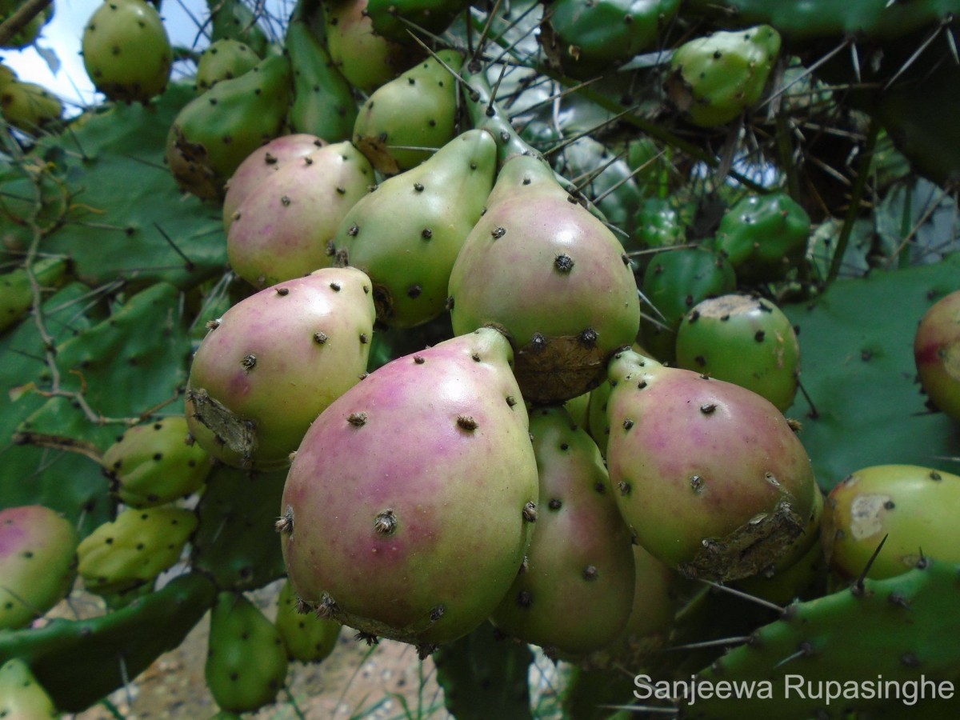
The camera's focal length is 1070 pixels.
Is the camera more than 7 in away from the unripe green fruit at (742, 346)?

yes

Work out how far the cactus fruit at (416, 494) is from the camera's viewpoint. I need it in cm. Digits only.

20.5

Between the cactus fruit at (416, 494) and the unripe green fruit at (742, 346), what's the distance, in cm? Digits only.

13.8

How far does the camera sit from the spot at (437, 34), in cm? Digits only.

34.4

